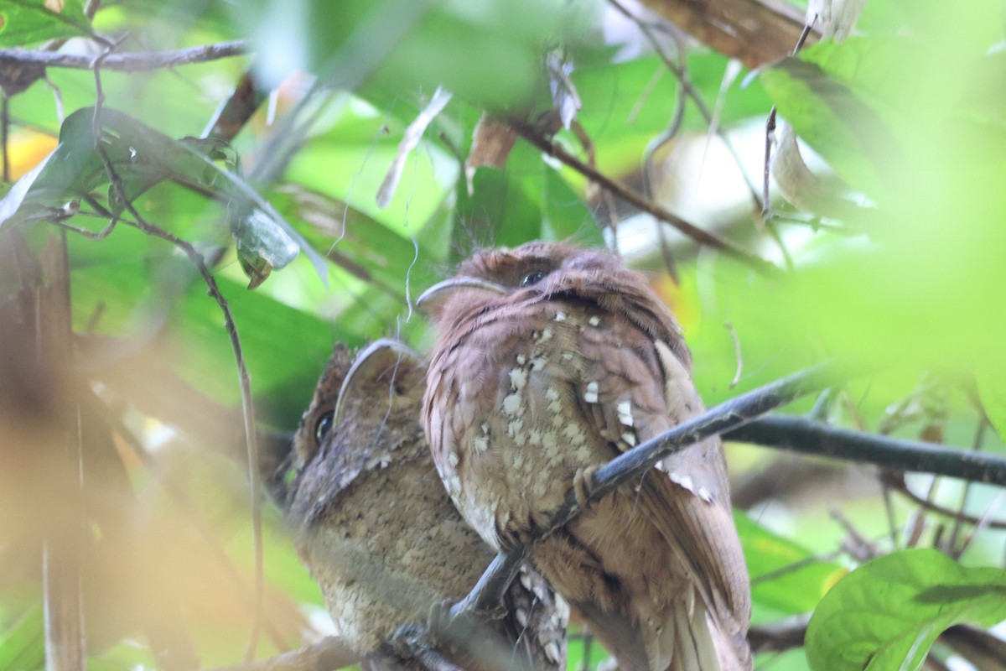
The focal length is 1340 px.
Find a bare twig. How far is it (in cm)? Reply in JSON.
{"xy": [232, 338], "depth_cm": 42.2}
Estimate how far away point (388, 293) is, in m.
0.565
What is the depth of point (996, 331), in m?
0.243
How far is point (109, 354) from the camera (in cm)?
52.2
